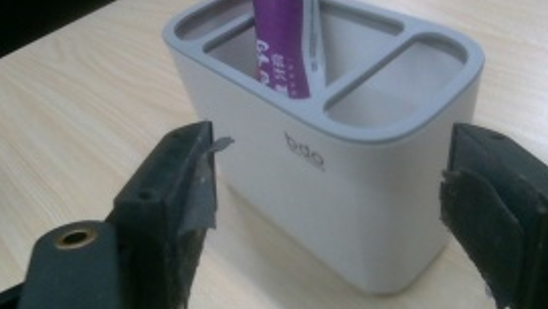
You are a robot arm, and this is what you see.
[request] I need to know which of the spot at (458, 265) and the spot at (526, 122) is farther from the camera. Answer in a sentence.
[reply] The spot at (526, 122), it's more distant.
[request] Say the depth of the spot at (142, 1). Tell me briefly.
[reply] Close to 53.6 cm.
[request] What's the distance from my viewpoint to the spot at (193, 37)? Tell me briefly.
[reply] About 22.5 cm from the camera.
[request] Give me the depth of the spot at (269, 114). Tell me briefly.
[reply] Somewhere near 17.7 cm.
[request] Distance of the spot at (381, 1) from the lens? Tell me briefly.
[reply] Roughly 43.4 cm.
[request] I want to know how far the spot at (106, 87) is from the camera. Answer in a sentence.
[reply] The spot at (106, 87) sits about 40.6 cm away.
